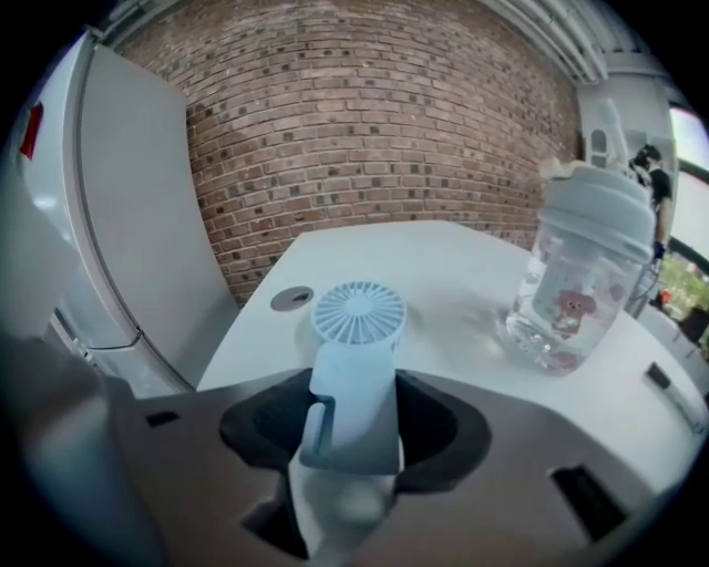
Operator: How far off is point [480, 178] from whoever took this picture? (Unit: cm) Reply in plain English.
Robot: 75.1 cm from the camera.
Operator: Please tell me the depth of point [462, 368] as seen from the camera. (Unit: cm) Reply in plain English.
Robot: Roughly 11.5 cm.
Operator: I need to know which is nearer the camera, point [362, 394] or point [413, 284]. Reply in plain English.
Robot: Point [362, 394] sits closer.
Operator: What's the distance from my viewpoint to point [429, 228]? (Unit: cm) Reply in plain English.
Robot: Looks like 54.8 cm.
